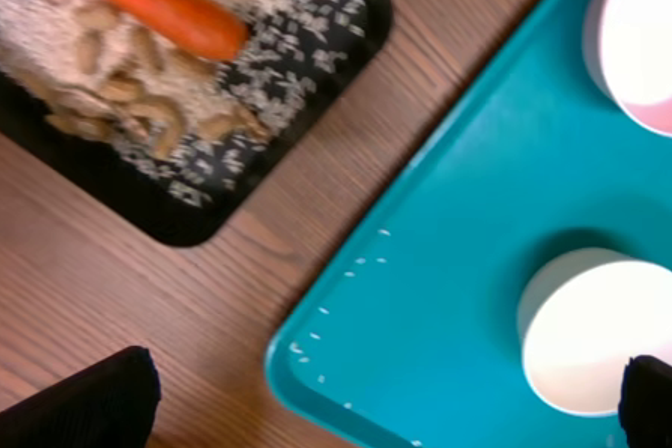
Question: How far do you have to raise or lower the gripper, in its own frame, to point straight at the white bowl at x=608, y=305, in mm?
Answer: The gripper's vertical error to the white bowl at x=608, y=305, expressed in its own frame, is 142 millimetres down.

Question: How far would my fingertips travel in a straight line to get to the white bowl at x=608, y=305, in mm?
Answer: Something like 288 millimetres.

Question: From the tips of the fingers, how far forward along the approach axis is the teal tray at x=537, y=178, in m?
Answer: About 0.228 metres, forward only.

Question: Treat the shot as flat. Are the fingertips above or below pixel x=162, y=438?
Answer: In the shot, the fingertips are above pixel x=162, y=438.

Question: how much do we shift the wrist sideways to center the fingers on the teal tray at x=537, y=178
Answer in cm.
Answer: 9.8 centimetres right to line up with the teal tray at x=537, y=178.

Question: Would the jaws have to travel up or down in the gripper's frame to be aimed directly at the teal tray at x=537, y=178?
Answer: For pointing at the teal tray at x=537, y=178, the required vertical shift in the gripper frame is down.

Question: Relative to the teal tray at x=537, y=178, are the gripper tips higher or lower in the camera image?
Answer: In the camera image, the gripper tips appear lower than the teal tray at x=537, y=178.

